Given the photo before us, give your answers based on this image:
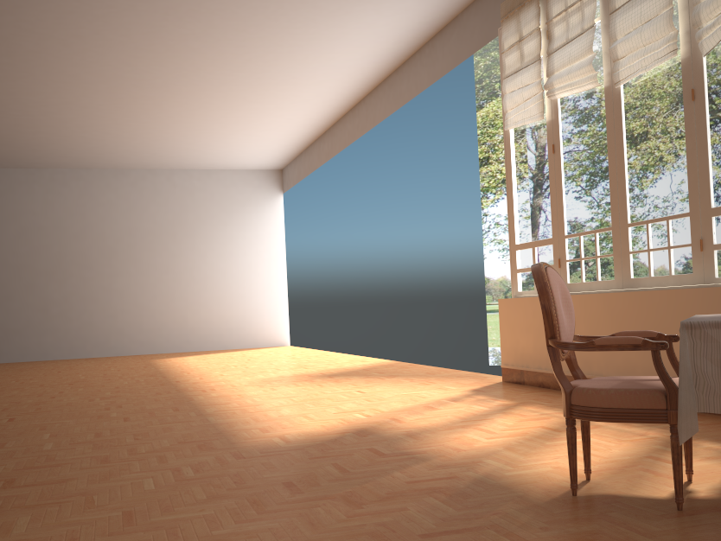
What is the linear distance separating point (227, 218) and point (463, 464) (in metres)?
13.9

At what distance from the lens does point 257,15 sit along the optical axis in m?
8.39

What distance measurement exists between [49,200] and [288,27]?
9141 mm

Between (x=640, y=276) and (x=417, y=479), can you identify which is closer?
(x=417, y=479)

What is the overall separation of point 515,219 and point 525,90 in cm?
120

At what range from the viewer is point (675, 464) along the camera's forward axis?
108 inches

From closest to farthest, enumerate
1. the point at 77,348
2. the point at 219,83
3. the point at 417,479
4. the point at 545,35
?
1. the point at 417,479
2. the point at 545,35
3. the point at 219,83
4. the point at 77,348

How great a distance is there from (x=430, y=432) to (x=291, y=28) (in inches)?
226

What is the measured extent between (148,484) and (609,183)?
422 cm

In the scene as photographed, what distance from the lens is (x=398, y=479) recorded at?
3.42m

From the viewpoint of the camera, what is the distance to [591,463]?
358 centimetres

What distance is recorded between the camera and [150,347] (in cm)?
1627

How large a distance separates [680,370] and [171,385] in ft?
22.4

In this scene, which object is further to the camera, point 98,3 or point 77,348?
point 77,348

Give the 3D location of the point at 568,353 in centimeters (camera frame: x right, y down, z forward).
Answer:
(87, 35, 324)

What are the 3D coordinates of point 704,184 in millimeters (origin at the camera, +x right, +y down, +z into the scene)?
(2246, -560, 5127)

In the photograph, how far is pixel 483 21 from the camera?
8.15 meters

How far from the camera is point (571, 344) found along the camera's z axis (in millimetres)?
2933

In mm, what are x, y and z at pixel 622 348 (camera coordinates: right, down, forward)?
(960, 288, 2838)

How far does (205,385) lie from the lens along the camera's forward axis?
846cm

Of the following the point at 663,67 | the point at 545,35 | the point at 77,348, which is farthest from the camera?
the point at 77,348

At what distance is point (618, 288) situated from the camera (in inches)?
236

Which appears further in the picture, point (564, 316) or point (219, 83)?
point (219, 83)
